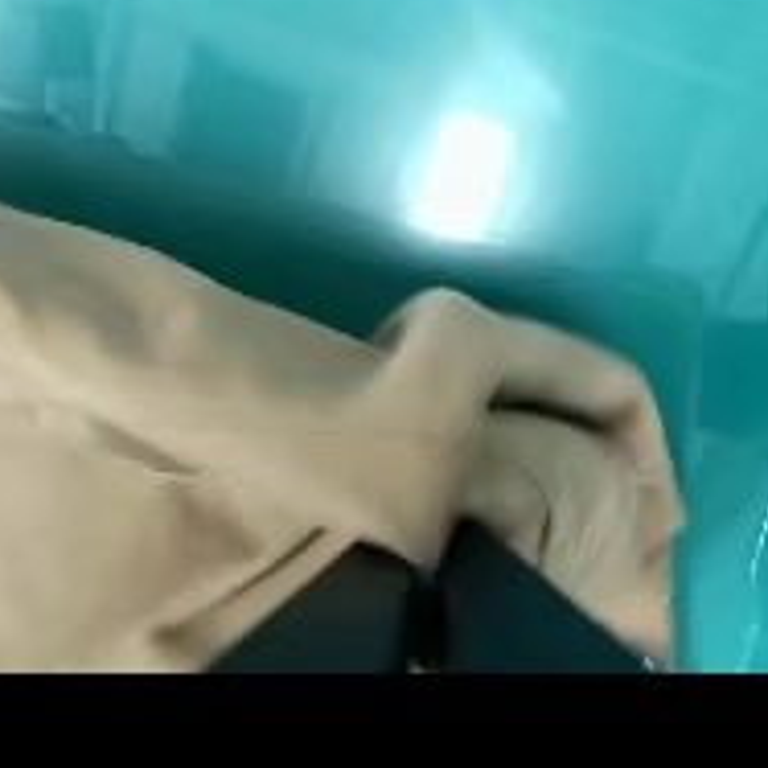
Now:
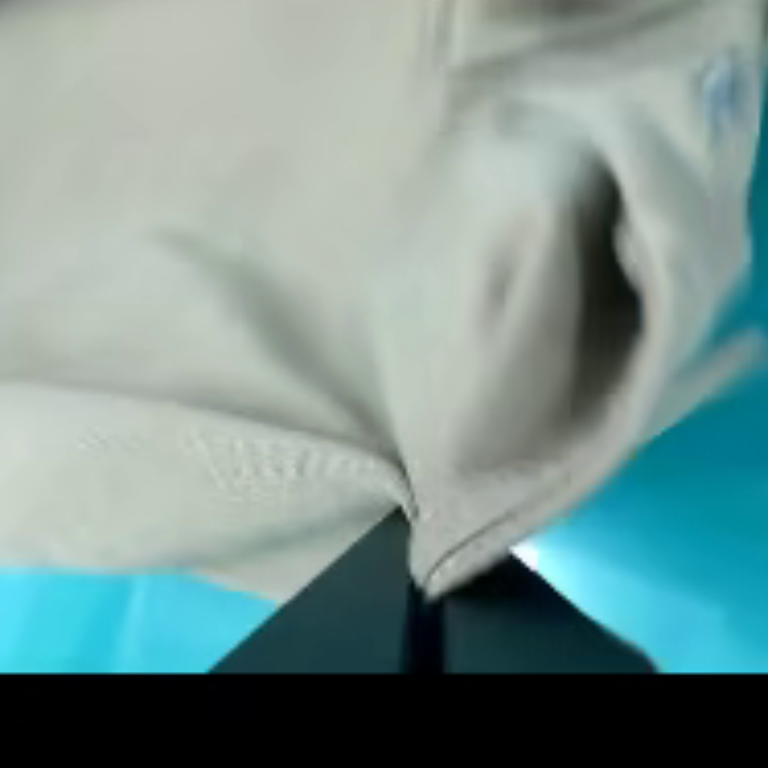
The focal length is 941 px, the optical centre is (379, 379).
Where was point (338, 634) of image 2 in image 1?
on the gripper
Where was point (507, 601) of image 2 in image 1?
on the gripper
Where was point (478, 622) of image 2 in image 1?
on the gripper
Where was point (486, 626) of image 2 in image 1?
on the gripper
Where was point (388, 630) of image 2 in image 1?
on the gripper
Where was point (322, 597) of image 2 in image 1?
on the gripper
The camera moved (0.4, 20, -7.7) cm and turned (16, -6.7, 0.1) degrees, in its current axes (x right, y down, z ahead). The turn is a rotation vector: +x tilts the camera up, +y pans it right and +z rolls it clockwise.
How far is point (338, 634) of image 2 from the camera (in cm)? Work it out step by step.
Match in image 1: it moves with the camera, so can't triangulate
Depth ≈ 11.3 cm
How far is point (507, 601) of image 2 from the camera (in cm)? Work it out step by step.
Match in image 1: it moves with the camera, so can't triangulate
Depth ≈ 12.1 cm
